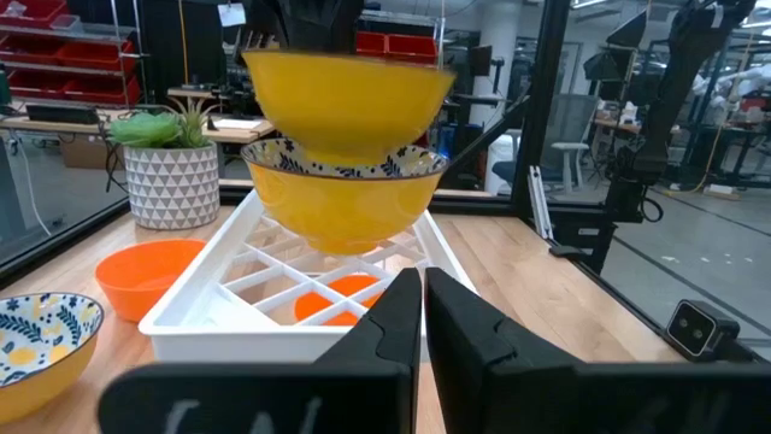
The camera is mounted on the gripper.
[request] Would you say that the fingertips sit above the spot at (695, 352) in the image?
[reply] yes
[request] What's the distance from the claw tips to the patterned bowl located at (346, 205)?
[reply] 8.7cm
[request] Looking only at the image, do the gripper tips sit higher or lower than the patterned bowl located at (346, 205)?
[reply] lower
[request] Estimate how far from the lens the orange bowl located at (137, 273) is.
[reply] 42.9cm
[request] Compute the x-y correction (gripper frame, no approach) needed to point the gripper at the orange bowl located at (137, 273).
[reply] left by 29.0cm; down by 14.5cm
